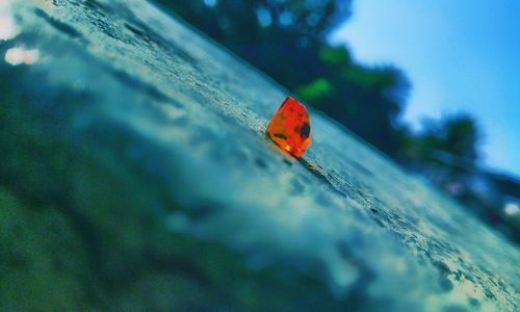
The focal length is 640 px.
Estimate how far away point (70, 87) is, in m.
0.077
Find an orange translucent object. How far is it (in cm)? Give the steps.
Position in the image: (290, 127)
Endpoints: (287, 97), (294, 156)
Apparent size = √((294 - 287)² + (156 - 97)²) = 59 px
Physical size ≈ 1.1 cm
Depth = focal length × physical size / apparent size = 640 × 1.1 / 59 = 11.9 cm
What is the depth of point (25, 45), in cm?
7.9
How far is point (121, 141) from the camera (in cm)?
7.5
